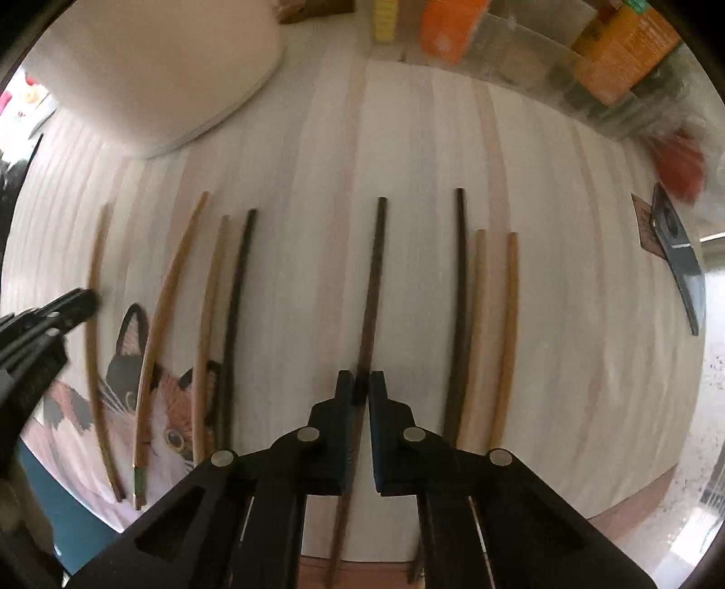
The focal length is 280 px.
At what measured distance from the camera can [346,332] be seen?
11.9 cm

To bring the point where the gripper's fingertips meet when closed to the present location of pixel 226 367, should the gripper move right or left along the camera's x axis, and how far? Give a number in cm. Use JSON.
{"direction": "left", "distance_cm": 6.3}

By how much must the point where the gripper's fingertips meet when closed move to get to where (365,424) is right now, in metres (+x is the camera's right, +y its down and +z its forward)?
(0.001, 0.016, -0.012)

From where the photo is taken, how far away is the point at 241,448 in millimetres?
113

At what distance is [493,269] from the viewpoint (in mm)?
124

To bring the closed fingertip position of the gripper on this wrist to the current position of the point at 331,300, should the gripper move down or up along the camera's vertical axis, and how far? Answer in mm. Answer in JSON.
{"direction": "up", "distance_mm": 39}

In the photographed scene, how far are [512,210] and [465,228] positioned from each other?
0.032 m

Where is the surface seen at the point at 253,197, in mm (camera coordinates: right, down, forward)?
(-54, -55, 124)

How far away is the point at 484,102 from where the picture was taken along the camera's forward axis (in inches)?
5.09

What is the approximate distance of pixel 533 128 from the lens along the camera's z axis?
5.09 inches

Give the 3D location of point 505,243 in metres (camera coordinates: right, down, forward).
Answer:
(0.072, -0.032, 0.125)

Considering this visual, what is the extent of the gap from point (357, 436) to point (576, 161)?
0.217 m

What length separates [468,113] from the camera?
5.07 inches

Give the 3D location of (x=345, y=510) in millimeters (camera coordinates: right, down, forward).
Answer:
(-8, 101, 112)

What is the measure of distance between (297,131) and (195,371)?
0.134 metres

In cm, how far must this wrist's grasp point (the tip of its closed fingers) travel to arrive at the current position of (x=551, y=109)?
23.0

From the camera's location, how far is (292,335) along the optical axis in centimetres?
11.8

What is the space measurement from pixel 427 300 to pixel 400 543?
13.1 centimetres

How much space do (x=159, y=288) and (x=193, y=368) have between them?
0.047 meters

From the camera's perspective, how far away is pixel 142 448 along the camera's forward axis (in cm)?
10.6

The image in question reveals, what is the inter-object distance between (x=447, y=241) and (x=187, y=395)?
0.480 ft

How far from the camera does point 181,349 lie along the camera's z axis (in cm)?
11.7
